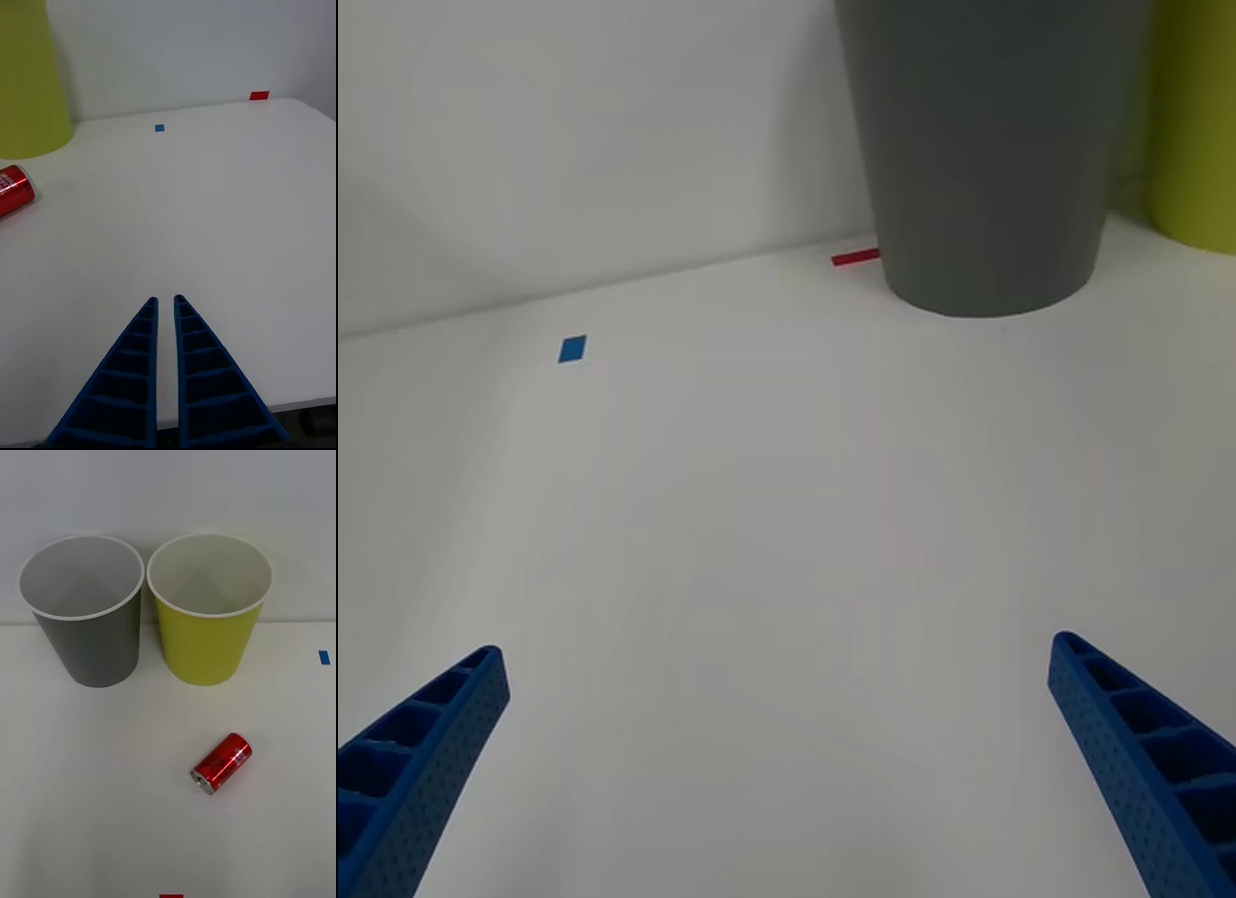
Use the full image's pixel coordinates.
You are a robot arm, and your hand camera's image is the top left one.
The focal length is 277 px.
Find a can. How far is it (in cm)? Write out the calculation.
Position in the image: (13, 190)
Edge pixels: (18, 166), (18, 209)
Size in the image = 209 − 166 = 43 px
Physical size ≈ 5.7 cm
Depth = focal length × physical size / size in the image = 277 × 5.7 / 43 = 36.7 cm
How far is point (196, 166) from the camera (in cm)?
42.8
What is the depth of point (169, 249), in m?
0.292
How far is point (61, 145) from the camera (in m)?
0.527
